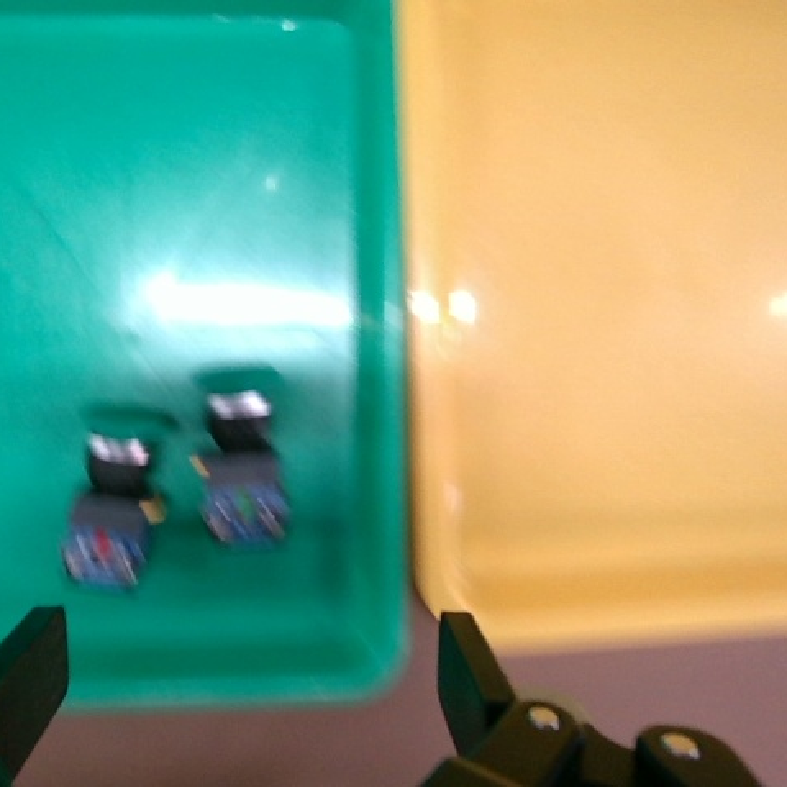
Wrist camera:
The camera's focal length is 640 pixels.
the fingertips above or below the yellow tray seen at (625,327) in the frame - below
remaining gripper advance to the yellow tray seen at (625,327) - 155 millimetres
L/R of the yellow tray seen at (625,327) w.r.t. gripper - right
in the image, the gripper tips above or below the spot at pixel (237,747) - above
